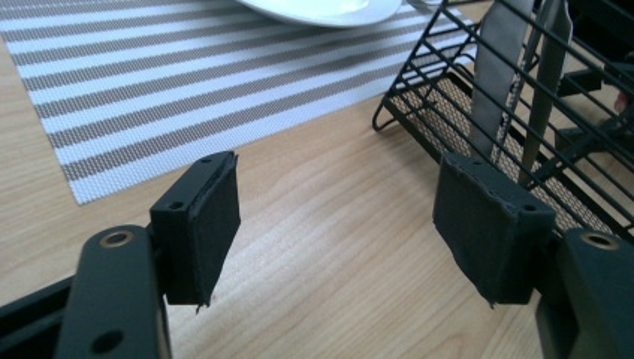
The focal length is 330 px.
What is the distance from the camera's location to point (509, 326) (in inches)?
6.93

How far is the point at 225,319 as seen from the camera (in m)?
0.143

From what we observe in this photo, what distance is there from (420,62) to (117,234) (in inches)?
11.92

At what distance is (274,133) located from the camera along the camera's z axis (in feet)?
0.690

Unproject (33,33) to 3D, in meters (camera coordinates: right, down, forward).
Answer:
(-0.180, -0.093, 0.205)

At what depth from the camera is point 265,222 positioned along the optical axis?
174 millimetres

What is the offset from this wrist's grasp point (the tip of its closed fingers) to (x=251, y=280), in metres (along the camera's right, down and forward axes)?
(-0.036, 0.053, 0.047)

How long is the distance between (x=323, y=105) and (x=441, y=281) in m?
0.141

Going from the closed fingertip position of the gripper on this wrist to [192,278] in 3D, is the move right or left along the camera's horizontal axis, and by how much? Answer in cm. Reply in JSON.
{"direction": "left", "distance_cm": 3.4}

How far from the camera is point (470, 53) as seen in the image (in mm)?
347

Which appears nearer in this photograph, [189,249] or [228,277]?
[189,249]

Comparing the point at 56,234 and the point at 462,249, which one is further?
the point at 56,234

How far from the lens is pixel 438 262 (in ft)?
0.616

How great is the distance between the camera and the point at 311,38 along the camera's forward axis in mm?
283

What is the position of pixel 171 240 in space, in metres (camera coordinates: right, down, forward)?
(-0.033, 0.014, 0.073)

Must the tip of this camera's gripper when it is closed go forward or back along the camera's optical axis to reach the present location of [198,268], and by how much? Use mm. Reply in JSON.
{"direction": "back", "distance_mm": 32}

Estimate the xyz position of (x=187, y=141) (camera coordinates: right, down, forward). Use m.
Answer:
(-0.076, -0.022, 0.189)

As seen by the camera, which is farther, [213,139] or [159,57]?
[159,57]

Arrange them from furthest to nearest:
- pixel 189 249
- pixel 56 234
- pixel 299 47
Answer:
1. pixel 299 47
2. pixel 56 234
3. pixel 189 249

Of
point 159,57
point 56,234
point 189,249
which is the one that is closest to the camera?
point 189,249

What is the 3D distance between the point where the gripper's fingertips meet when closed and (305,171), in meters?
0.093

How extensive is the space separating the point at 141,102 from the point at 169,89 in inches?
0.81

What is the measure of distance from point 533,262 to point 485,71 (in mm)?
151

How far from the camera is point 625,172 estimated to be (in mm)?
294

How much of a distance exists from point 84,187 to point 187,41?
135mm

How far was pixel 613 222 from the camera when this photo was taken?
22.8cm

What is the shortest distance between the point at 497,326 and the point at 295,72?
0.213m
